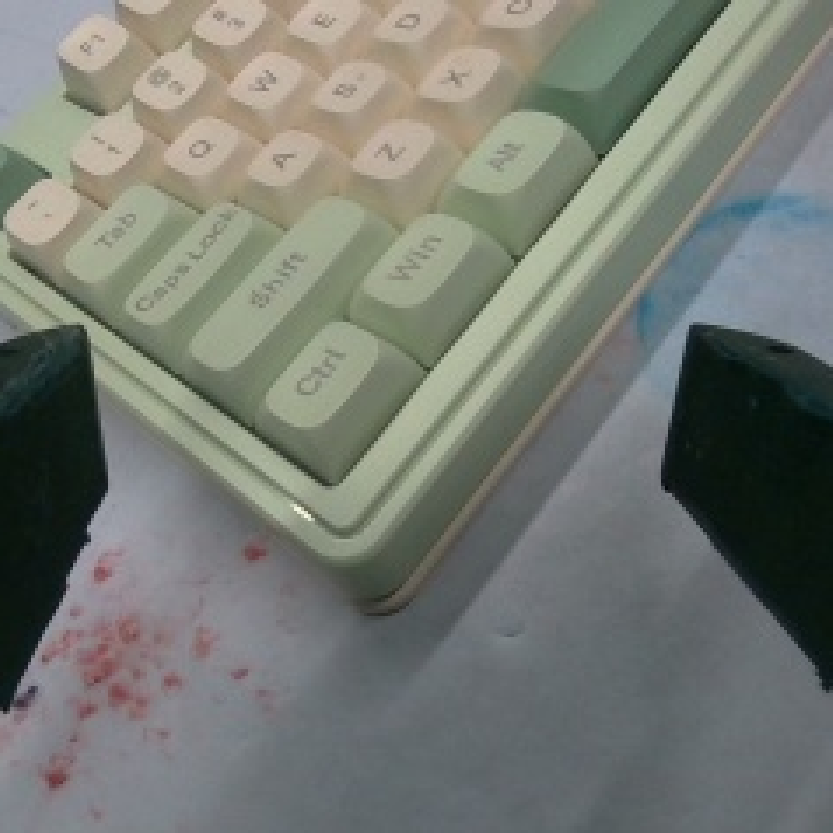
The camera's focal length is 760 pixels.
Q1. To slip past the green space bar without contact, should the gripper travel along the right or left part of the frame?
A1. left

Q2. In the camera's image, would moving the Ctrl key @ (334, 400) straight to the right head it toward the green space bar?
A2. yes

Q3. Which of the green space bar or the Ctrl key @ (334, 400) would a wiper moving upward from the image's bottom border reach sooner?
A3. the Ctrl key

